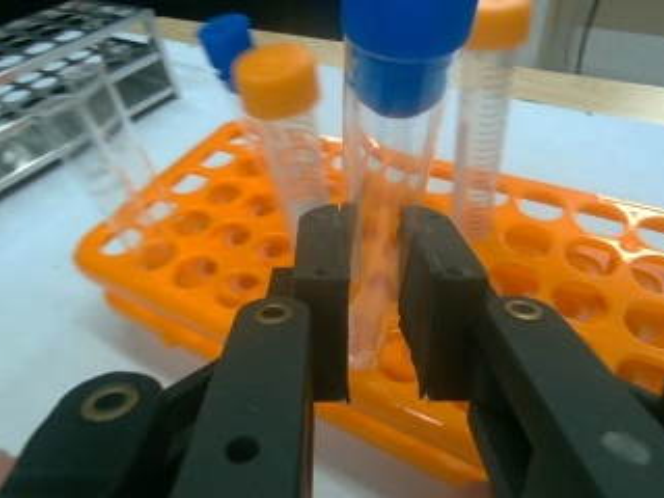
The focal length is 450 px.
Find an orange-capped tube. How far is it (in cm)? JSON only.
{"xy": [274, 69], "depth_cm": 11.0}
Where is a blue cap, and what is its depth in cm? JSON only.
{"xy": [223, 36], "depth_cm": 13.4}
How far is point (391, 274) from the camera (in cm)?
9.0
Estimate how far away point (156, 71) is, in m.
0.38
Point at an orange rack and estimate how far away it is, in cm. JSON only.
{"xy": [623, 262], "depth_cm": 16.2}
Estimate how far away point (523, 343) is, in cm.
6.6
